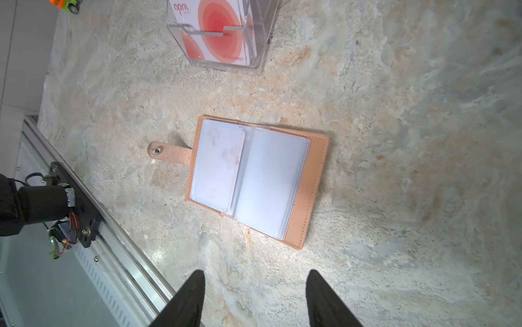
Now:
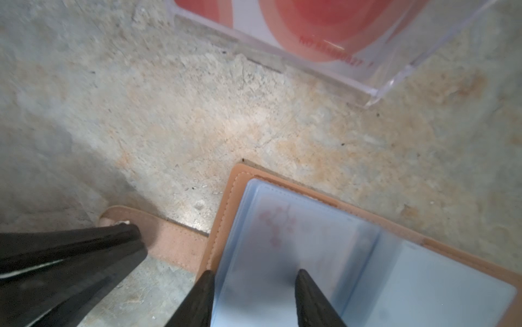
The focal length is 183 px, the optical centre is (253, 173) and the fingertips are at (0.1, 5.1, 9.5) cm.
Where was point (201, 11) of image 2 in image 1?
[194, 57]
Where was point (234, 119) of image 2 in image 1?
[210, 93]
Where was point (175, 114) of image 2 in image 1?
[192, 96]
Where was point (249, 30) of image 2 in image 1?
[209, 59]
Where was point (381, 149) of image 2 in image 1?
[267, 92]
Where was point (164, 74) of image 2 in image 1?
[189, 82]
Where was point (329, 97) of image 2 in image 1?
[243, 76]
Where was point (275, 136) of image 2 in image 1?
[224, 97]
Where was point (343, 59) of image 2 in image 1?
[237, 59]
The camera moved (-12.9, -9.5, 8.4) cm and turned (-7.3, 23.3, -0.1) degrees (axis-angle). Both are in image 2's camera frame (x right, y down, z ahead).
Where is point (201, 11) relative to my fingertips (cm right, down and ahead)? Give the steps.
In image 1: (194, 57)
Lens distortion: small
With the camera's turn undone = (194, 57) rotated by (7.3, -23.3, 0.1) degrees = (78, -20)
Parallax in x = 78 − 201 = -123 px
Pixels from centre = 78 − 253 = -175 px
Depth = (focal length × move right − pixels from centre × move ahead) ÷ parallax = (183 × (-12.9) − (-175) × 8.4) ÷ (-123) = (-2360.7 − (-1470)) ÷ (-123) = -890.7 ÷ (-123) = 7.2 cm
Right of the camera ≈ -2.0 cm
Down from the camera ≈ -6.0 cm
Offset = (right, down, depth) − fingertips = (-2.0, -6.0, 7.2) − (0.1, 5.1, 9.5) = (-2.1, -11.1, -2.3) cm
Would closing now pinch that exact spot? no
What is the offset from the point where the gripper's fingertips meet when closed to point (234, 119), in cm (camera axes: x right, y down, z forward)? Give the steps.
In image 1: (210, 93)
Lens distortion: small
With the camera's turn undone = (210, 93) rotated by (7.3, -23.3, 0.1) degrees = (110, 41)
Parallax in x = 110 − 234 = -124 px
Pixels from centre = 110 − 253 = -143 px
Depth = (focal length × move right − pixels from centre × move ahead) ÷ parallax = (183 × (-12.9) − (-143) × 8.4) ÷ (-124) = (-2360.7 − (-1201.2)) ÷ (-124) = -1159.5 ÷ (-124) = 9.4 cm
Right of the camera ≈ -0.9 cm
Down from the camera ≈ -2.6 cm
Offset = (right, down, depth) − fingertips = (-0.9, -2.6, 9.4) − (0.1, 5.1, 9.5) = (-1.0, -7.7, -0.1) cm
Would closing now pinch that exact spot? no
